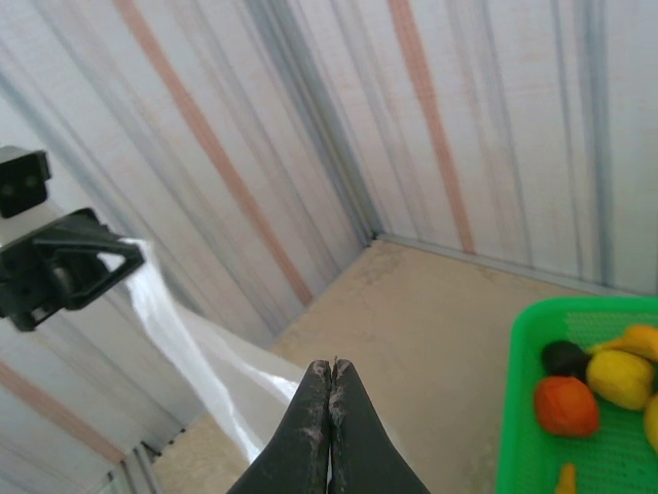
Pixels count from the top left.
The surface at (587, 419) and the surface at (644, 279): distance? I need it in millimetres. A rough figure will do. Tell me briefly. Estimated: 291 millimeters.
The surface at (149, 348) and the surface at (273, 65): distance? I need it in millimetres. A rough figure will do. Tell me briefly. Estimated: 641 millimeters.
The surface at (181, 211) and the surface at (587, 115): distance? I need it in millimetres. A rough figure will do. Tell me briefly. Estimated: 701 millimeters.
The surface at (181, 211) vs the surface at (644, 279): is the first one farther from the camera? Write 1 for yes and 0 for no. 1
